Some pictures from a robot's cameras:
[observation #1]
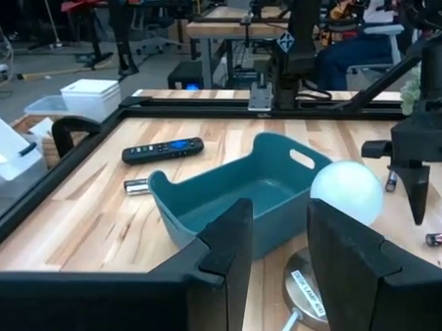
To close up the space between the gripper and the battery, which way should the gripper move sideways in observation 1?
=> right
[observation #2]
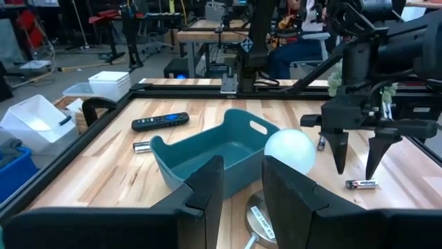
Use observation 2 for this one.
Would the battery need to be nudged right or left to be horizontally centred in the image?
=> left
